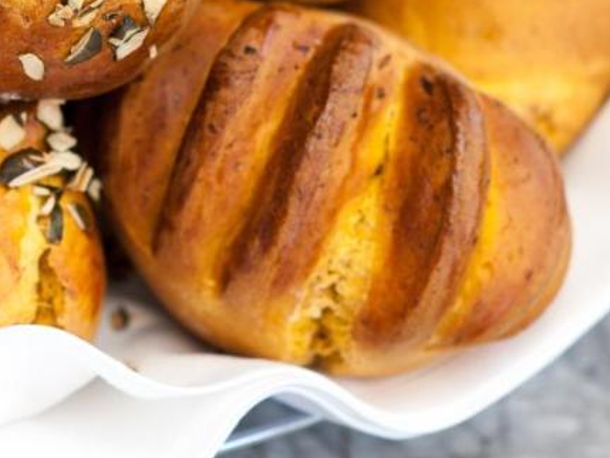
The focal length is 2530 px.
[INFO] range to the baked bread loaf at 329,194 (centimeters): 48
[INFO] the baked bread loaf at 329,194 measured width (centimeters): 7
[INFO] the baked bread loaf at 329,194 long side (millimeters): 92
